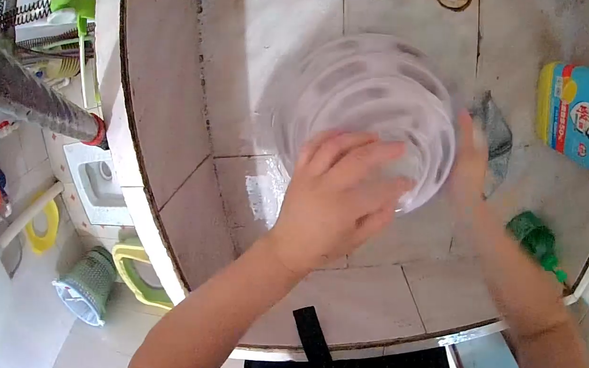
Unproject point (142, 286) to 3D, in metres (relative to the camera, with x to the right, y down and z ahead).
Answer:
(-0.773, 0.495, 1.230)

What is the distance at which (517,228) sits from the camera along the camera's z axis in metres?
0.41

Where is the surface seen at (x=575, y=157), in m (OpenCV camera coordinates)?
(0.391, -0.031, 0.266)

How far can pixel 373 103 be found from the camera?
25.6 cm

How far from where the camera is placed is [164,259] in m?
0.30

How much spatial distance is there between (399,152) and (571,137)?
0.30 m

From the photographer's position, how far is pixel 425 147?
24.9 centimetres

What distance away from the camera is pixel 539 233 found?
40.9cm

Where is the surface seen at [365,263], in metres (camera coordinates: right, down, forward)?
(0.123, 0.145, 0.506)

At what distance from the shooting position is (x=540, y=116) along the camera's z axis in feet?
1.10

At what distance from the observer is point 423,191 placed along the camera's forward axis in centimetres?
28.2

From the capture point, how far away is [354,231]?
230 millimetres

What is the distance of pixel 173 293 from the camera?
32.9 cm
